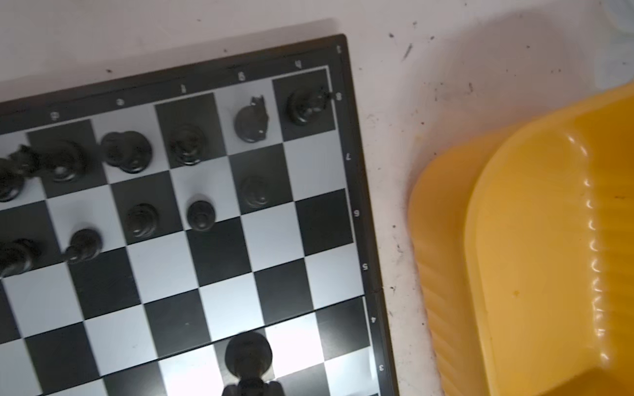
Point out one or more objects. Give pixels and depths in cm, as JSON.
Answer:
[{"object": "board", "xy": [120, 335], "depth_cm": 16.2}]

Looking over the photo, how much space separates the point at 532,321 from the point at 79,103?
32.8cm

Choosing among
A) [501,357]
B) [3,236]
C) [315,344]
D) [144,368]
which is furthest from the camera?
[501,357]

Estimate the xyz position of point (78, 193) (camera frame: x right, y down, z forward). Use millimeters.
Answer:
(-122, -2, 149)

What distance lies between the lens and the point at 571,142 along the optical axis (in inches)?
10.52

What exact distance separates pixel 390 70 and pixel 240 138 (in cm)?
10.6

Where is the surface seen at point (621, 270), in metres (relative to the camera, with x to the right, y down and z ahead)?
(0.209, 0.050, 0.278)

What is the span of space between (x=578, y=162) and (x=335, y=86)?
18.9cm

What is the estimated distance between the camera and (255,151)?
0.179 meters

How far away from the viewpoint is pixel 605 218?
27.6 cm

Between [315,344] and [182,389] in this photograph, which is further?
[315,344]

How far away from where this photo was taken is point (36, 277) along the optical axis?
0.475 ft

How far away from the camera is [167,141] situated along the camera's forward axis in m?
0.163

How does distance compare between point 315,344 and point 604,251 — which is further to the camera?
point 604,251

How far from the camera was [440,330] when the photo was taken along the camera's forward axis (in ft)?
0.734

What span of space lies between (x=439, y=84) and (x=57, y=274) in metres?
0.249

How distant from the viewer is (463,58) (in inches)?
9.37

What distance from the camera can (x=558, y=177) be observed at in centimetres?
26.8
